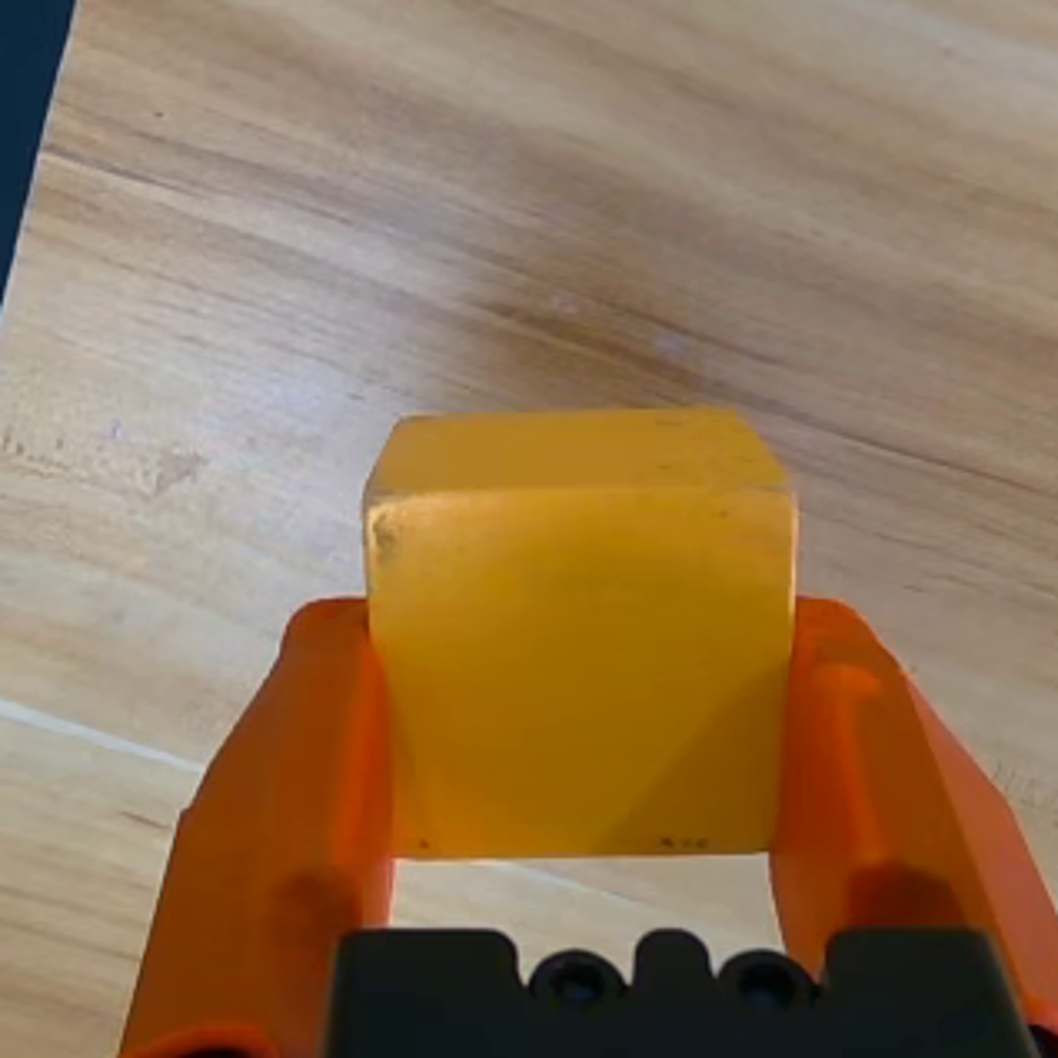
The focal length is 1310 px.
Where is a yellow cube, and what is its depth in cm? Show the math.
Location: (577, 570)
Endpoints: (373, 637), (788, 629)
Size in the image = √((788 − 373)² + (637 − 629)²) = 415 px
Physical size ≈ 4.1 cm
Distance = focal length × physical size ÷ size in the image = 1310 × 4.1 ÷ 415 = 12.9 cm
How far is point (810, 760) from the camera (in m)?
0.12
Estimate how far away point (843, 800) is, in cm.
11.0
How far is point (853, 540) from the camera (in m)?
0.23
